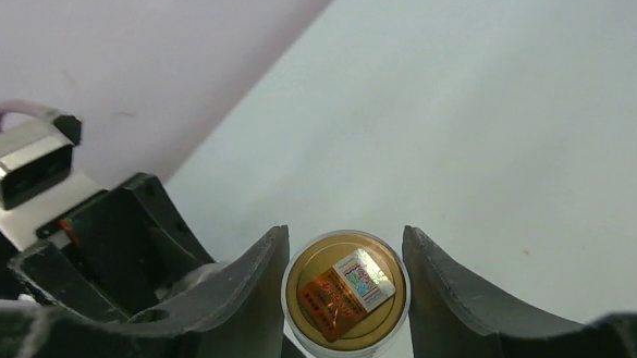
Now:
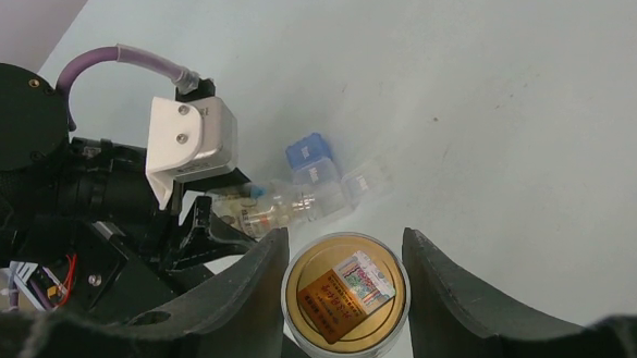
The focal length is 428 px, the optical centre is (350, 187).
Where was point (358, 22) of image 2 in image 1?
[457, 163]
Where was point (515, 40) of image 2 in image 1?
[597, 192]
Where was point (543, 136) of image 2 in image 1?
[626, 278]
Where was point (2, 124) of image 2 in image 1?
moved
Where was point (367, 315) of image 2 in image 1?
moved
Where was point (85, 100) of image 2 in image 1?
[213, 201]
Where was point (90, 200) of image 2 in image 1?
moved
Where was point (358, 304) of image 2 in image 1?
moved
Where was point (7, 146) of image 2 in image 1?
moved
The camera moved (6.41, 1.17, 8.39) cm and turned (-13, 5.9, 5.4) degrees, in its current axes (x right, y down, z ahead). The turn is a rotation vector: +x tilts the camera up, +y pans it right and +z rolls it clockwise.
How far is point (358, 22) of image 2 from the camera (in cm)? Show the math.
Match in image 1: (457, 163)
Lens distortion: small
With the camera's turn undone = (457, 163) rotated by (13, -5.9, -5.4) degrees = (407, 56)
Disparity in x = 407 − 358 = 49 px
Pixels from centre = 407 − 350 = 57 px
Depth = (focal length × move right − pixels from centre × move ahead) ÷ disparity = (428 × 6.41 − 57 × 8.39) ÷ 49 = (2743.48 − 478.23) ÷ 49 = 2265.25 ÷ 49 = 46.2 cm
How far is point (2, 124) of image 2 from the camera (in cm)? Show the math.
Match in image 1: it moved, so can't triangulate
Estimated depth ≈ 20.7 cm
